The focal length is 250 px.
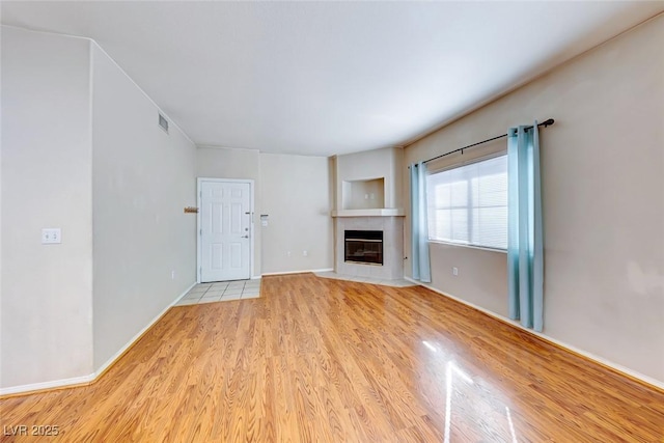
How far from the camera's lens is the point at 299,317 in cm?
302

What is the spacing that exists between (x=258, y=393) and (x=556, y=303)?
8.81 feet

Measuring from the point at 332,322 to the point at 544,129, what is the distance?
9.60 feet

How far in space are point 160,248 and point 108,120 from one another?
157 cm

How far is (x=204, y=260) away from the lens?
470cm

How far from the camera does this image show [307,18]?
5.54 ft

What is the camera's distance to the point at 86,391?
1.76m

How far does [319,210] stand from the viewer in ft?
18.5

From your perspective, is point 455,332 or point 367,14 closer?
point 367,14

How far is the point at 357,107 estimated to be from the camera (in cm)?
308

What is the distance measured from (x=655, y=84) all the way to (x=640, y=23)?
0.47 meters

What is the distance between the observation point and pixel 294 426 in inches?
56.3

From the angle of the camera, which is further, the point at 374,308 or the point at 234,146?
the point at 234,146

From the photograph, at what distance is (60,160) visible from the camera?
181cm

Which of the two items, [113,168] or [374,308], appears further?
[374,308]

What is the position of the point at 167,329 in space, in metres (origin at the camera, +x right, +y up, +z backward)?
(-1.79, -1.17, -2.75)

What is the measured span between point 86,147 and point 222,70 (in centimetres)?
123

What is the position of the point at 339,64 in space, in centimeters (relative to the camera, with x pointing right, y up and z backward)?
(7, 137, -221)

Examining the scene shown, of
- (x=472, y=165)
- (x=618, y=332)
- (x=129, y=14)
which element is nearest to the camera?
(x=129, y=14)

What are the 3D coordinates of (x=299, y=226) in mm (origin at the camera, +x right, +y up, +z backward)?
(-715, -113, -5520)

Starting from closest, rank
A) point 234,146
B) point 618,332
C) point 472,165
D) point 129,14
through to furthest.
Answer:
point 129,14
point 618,332
point 472,165
point 234,146

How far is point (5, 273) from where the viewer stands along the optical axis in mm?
1697

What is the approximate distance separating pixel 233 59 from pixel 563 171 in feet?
10.1
